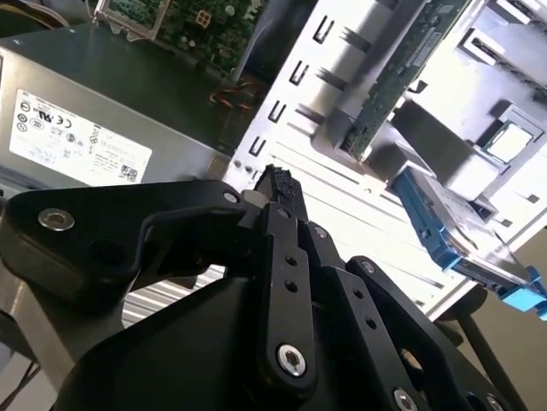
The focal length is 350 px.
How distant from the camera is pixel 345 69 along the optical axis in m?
0.335

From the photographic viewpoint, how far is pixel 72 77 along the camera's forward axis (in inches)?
7.49

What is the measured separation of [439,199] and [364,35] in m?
0.167

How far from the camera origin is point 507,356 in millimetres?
1935

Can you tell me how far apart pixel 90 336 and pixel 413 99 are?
351 millimetres

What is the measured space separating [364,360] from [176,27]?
1.022 feet

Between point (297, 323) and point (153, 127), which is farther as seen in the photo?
point (153, 127)

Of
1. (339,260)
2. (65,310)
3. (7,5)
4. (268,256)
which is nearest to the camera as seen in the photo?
(65,310)

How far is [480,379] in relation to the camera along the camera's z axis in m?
0.086

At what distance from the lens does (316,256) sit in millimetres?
108

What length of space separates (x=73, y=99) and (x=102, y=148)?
0.102 feet

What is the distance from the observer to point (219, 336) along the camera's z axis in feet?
0.226

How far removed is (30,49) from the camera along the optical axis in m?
0.191

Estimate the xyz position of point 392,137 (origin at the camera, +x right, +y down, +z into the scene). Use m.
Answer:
(0.124, -0.070, 0.364)

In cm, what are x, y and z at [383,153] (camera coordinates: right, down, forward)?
(11.6, -5.5, 37.3)

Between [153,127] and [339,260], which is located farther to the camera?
[153,127]

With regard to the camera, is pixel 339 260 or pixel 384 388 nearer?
pixel 384 388

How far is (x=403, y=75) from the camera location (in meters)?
0.274

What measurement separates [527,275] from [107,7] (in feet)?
1.332

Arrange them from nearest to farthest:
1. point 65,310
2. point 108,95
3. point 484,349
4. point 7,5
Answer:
point 65,310
point 108,95
point 7,5
point 484,349

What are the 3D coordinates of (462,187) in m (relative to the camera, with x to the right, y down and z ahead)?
(0.127, -0.012, 0.237)

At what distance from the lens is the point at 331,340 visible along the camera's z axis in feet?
0.273

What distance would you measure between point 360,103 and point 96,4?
0.244 metres
